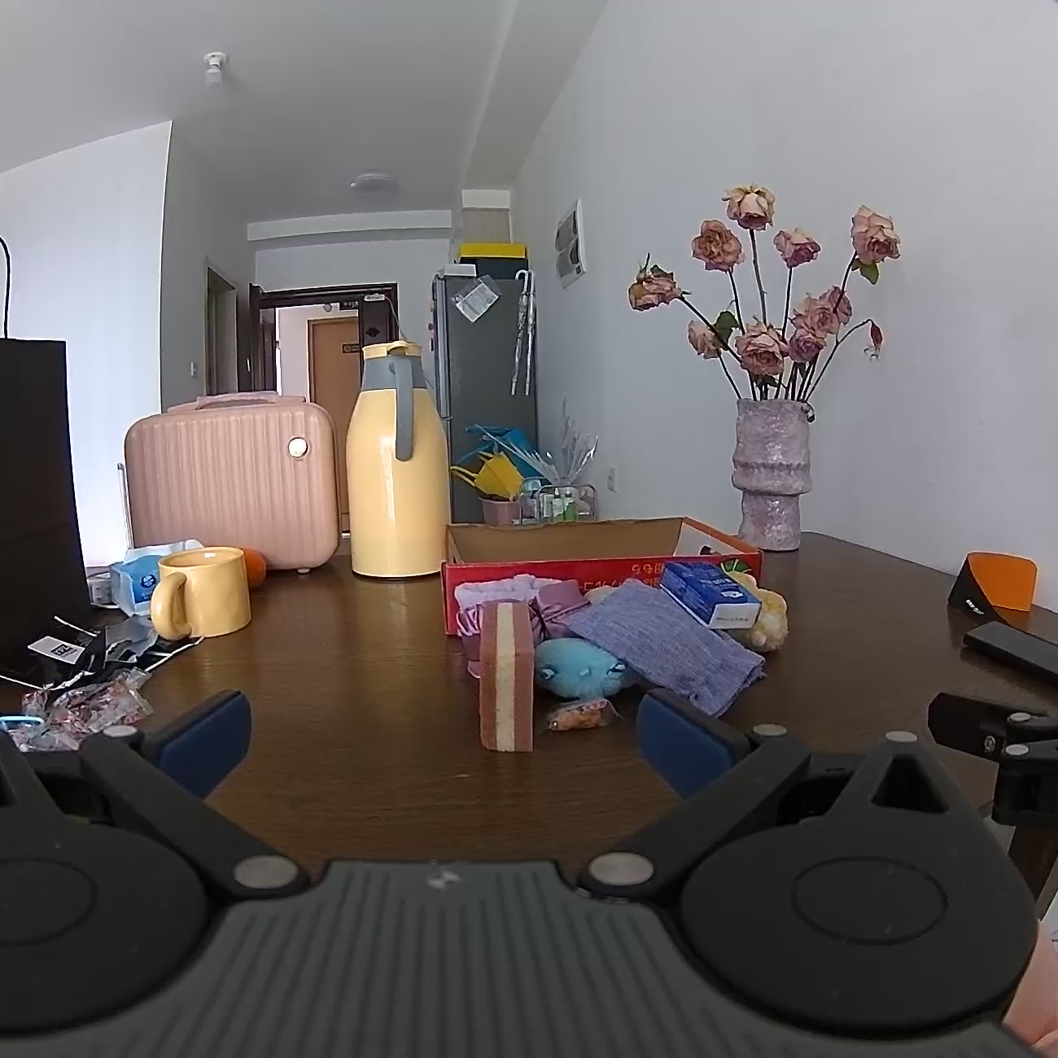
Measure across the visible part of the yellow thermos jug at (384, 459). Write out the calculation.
Real size ≈ 13.3 cm
Edge pixels: (347, 461), (448, 458)
Size in the image = √((448 - 347)² + (461 - 458)²) = 101 px
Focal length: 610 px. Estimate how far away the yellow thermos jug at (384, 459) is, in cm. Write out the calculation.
Depth = focal length · real size / size in the image = 610 · 13.3 / 101 = 80.3 cm
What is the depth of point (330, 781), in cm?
33.5
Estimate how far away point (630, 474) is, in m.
2.07
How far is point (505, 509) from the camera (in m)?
2.97
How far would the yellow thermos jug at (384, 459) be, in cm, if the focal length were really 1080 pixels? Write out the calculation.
Depth = focal length · real size / size in the image = 1080 · 13.3 / 101 = 142.2 cm
